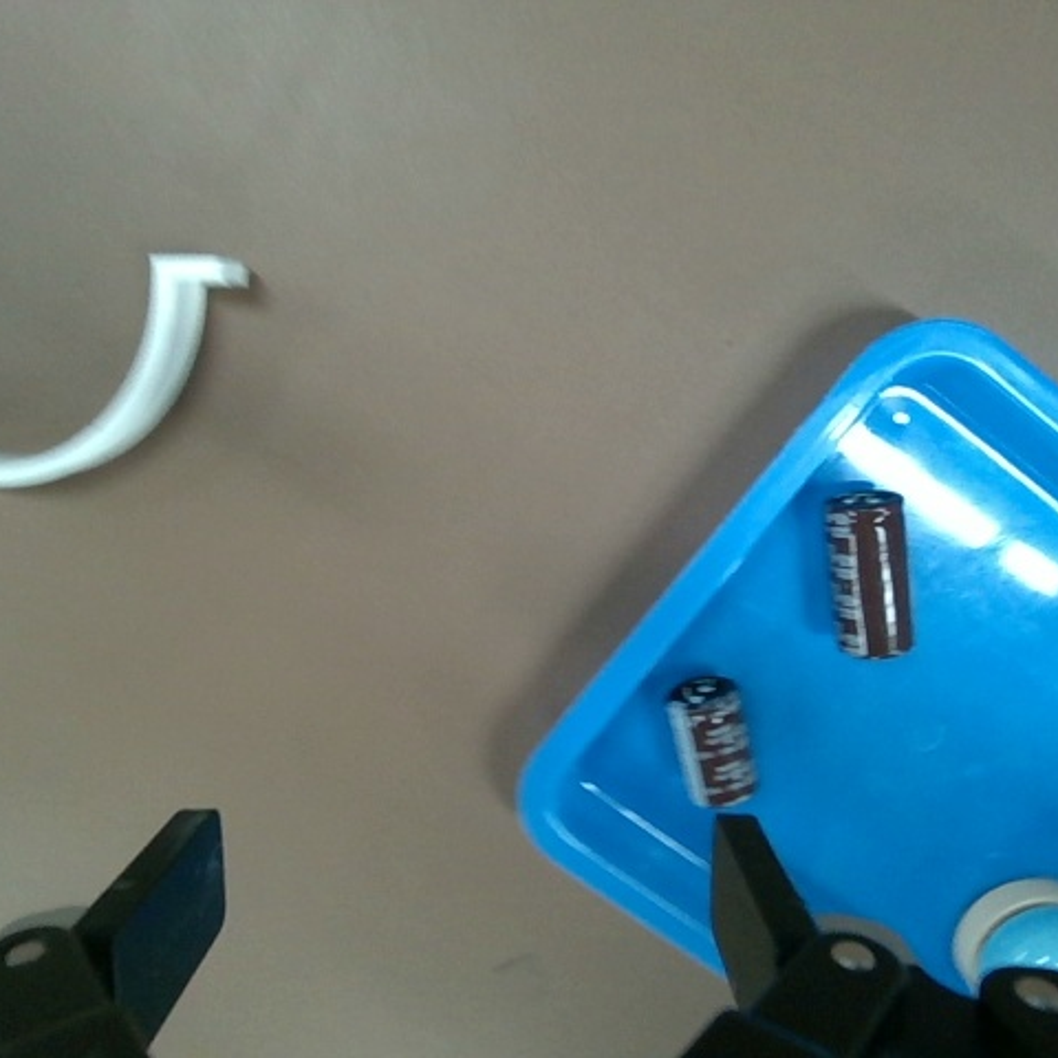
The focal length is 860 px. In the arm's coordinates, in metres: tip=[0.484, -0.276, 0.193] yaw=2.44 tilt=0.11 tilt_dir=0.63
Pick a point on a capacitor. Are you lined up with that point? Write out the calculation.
Capacitor: pixel (873, 622)
Where the gripper would land: (508, 592)
Error right in the image: about 0.141 m
Error up in the image: about -0.006 m
Image right, in the arm's axes = (cos(yaw), sin(yaw)) = (cos(2.44), sin(2.44)) = (-0.764, 0.645)
Image up, in the arm's axes = (-sin(yaw), cos(yaw)) = (-0.645, -0.764)
Move = error right * image right + error up * image up = 0.141 * (-0.764, 0.645) + (-0.006) * (-0.645, -0.764) = (-0.104, 0.096) m
Target = tip + move = (0.484, -0.276) + (-0.104, 0.096) = (0.380, -0.180) m
Distance to move = sqrt((-0.104)^2 + 0.096^2) = 0.142 m
Lined up (within 0.02 m)? 0.142 >= 0.02, so no
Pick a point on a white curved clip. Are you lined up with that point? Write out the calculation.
White curved clip: pixel (184, 276)
Where the gripper would land: (508, 592)
Error right in the image: about -0.115 m
Error up in the image: about 0.129 m
Image right, in the arm's axes = (cos(yaw), sin(yaw)) = (cos(2.44), sin(2.44)) = (-0.764, 0.645)
Image up, in the arm's axes = (-sin(yaw), cos(yaw)) = (-0.645, -0.764)
Move = error right * image right + error up * image up = -0.115 * (-0.764, 0.645) + 0.129 * (-0.645, -0.764) = (0.005, -0.173) m
Target = tip + move = (0.484, -0.276) + (0.005, -0.173) = (0.489, -0.449) m
Distance to move = sqrt(0.005^2 + (-0.173)^2) = 0.173 m
Lined up (within 0.02 m)? 0.173 >= 0.02, so no
